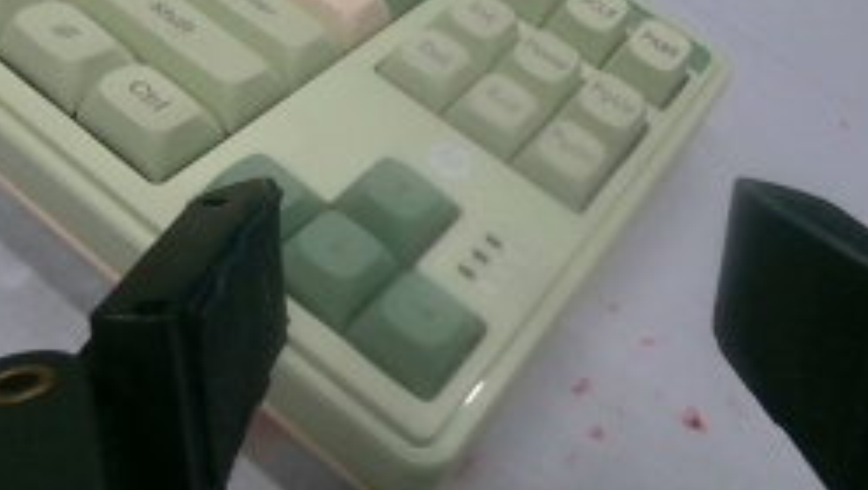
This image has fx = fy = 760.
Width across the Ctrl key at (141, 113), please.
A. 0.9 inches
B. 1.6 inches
A
